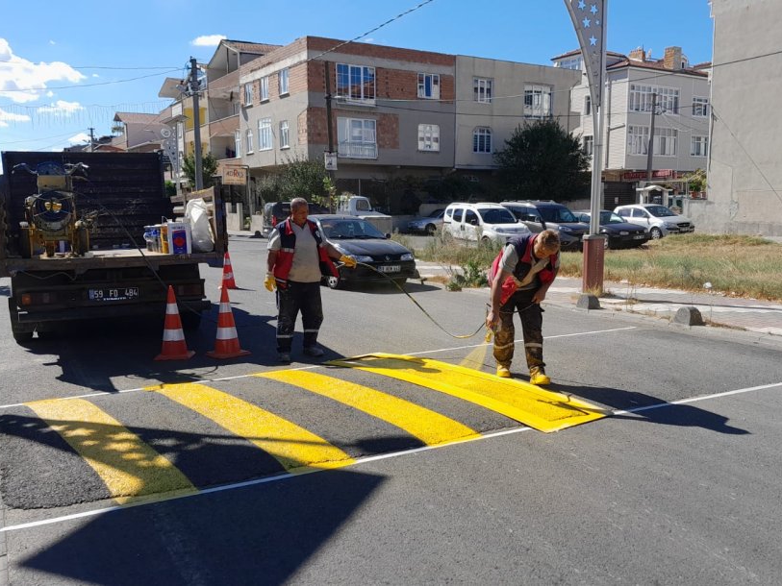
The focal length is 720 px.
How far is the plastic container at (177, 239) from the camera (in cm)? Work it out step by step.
Edges: (179, 221), (179, 254)
True span ≈ 40.3 cm
Span in pixels = 254 - 221 = 33 px
Distance = focal length × true span / span in pixels = 720 × 40.3 / 33 = 879.3 cm
